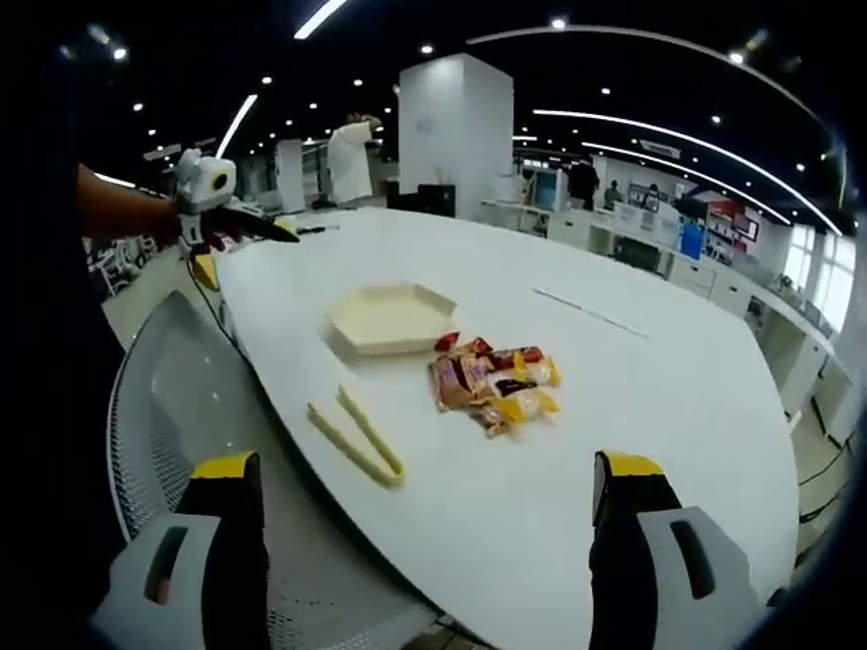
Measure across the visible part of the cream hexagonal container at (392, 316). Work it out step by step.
True size ≈ 21.2 cm
Edge pixels: (328, 319), (453, 319)
Size in the image = 453 - 328 = 125 px
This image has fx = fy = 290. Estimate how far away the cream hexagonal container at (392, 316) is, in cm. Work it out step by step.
Distance from the camera = focal length × true size / size in the image = 290 × 21.2 / 125 = 49.2 cm
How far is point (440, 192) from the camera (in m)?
2.75
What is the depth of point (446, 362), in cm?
36.6
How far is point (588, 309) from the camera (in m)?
0.56
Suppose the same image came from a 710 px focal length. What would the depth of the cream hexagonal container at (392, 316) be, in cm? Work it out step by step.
Distance from the camera = focal length × true size / size in the image = 710 × 21.2 / 125 = 120.4 cm
